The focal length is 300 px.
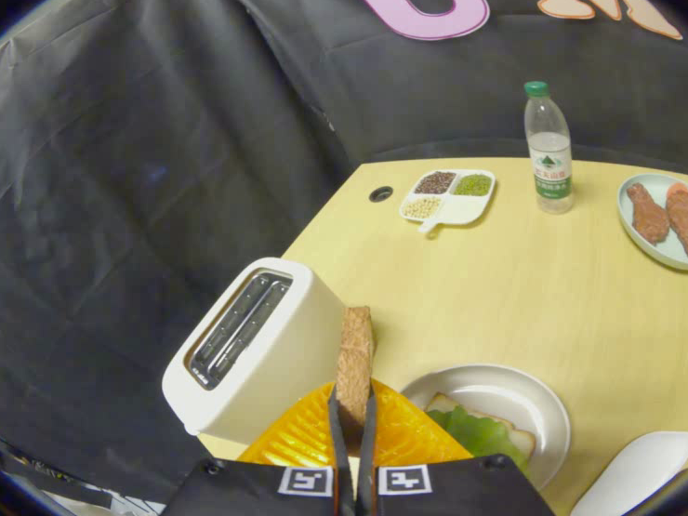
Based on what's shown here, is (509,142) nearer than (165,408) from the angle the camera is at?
Yes

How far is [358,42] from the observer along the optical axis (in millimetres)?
563

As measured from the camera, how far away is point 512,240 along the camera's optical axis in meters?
0.396

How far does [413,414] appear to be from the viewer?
10.0cm

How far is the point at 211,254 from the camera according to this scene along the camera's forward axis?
2.581ft

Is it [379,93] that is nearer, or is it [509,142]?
[509,142]

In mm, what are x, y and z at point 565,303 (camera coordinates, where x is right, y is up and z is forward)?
(263, -60, 290)

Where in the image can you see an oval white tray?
(632, 477)

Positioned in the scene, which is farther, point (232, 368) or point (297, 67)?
point (297, 67)

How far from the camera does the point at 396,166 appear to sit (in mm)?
722

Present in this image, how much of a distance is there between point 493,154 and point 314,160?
52.8 cm

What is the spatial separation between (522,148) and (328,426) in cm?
74.2

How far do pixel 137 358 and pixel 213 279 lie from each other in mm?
350

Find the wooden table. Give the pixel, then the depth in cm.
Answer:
[516,293], 33.6 cm

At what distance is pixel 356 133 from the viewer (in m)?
0.823

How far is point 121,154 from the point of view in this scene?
57.7 centimetres

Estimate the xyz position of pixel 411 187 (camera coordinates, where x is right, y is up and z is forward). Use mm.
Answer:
(142, 173, 621)

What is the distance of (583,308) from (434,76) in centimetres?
61.9

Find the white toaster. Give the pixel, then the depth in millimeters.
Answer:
[260,344], 240 millimeters

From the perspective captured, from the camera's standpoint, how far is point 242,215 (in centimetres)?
82.9

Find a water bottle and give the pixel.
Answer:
[549,149]

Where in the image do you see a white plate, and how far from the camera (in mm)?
[530,395], 225 mm
